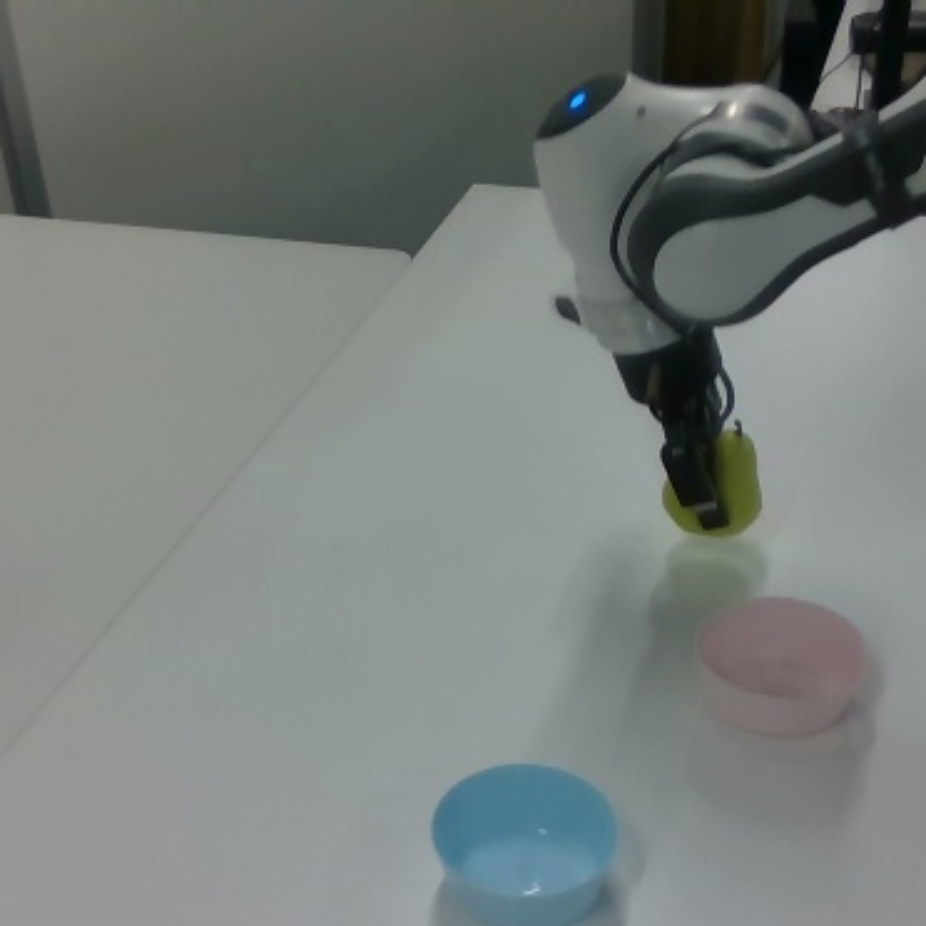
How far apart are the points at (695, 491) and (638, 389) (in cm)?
9.2
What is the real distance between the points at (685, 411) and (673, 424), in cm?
1.5
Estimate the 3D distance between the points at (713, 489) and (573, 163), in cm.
28.5
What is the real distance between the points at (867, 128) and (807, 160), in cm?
3.7
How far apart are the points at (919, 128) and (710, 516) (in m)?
0.38
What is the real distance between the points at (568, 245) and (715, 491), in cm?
23.0
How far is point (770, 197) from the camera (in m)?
0.90
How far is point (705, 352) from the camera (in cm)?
110.9
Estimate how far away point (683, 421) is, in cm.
113.3
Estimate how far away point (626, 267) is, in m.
1.05
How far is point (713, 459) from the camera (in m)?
1.15
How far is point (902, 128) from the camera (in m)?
0.86
